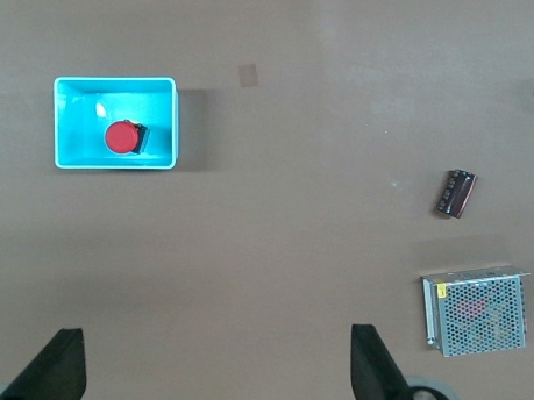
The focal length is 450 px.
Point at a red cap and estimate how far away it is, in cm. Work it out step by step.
Pixel: (122, 135)
Endpoints: (105, 137), (139, 137)
Size in the image = 139 − 105 = 34 px
Real size ≈ 4.1 cm
Depth = focal length × real size ÷ size in the image = 450 × 4.1 ÷ 34 = 54.3 cm
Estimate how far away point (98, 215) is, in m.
0.618
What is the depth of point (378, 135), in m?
0.610
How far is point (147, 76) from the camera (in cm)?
60.4
